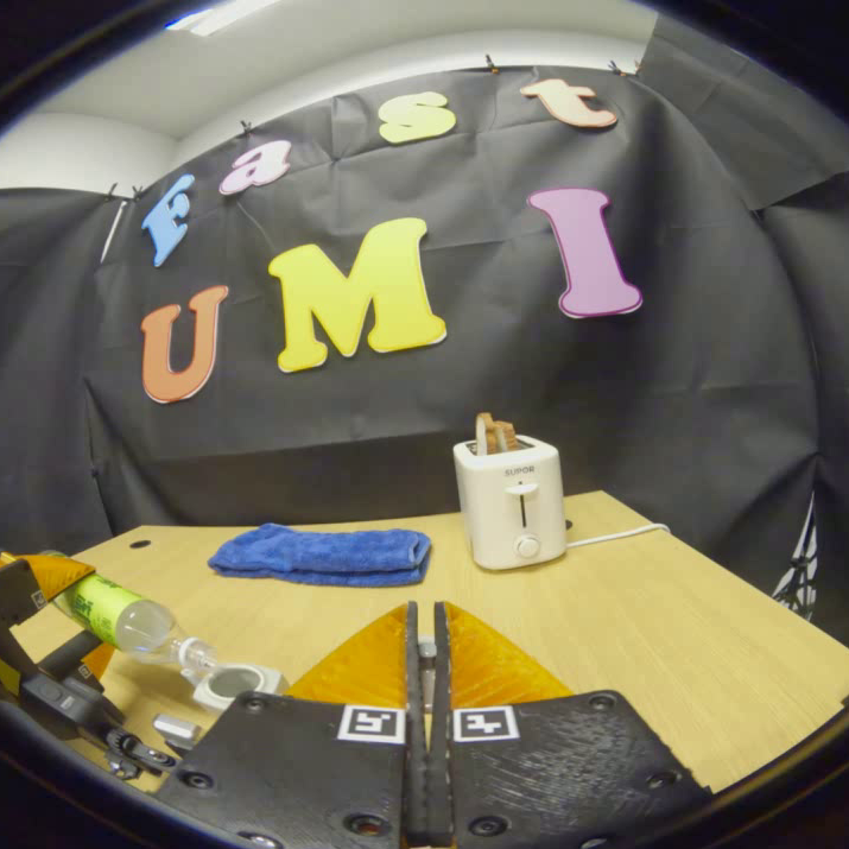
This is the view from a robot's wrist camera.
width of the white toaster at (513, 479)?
125 millimeters

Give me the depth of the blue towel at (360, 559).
456 millimeters

